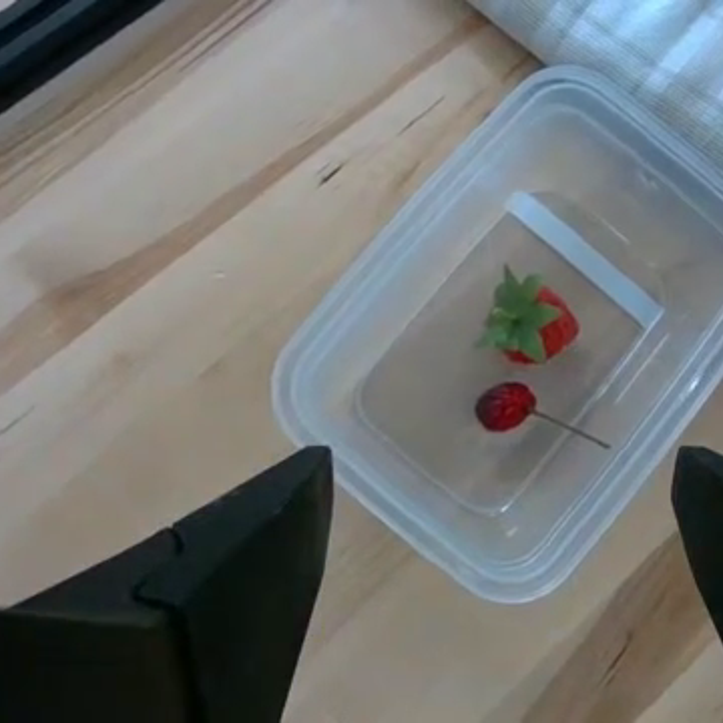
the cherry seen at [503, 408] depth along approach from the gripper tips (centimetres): 15
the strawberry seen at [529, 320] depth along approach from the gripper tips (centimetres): 14
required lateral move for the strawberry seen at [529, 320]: right
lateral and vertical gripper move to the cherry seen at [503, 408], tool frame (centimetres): right 1, then down 5
